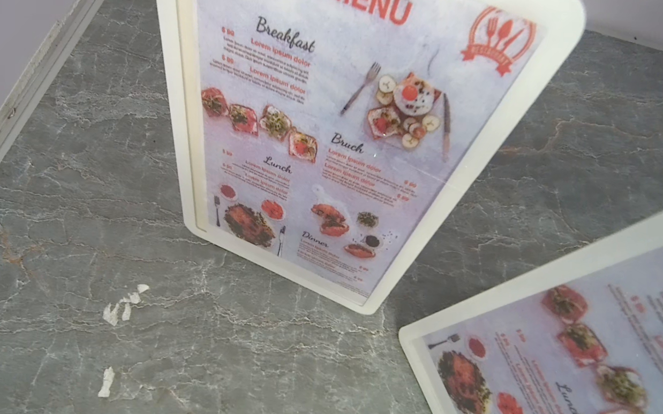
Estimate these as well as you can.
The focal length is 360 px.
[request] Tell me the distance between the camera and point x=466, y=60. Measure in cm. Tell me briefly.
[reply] 14.9cm, roughly.
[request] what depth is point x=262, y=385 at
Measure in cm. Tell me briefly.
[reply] Roughly 25.5cm.
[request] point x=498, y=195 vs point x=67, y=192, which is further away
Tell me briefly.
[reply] Probably point x=498, y=195.
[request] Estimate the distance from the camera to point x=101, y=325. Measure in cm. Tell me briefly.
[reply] Maybe 25.3cm.
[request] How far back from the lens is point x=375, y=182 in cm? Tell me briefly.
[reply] Approximately 20.0cm.
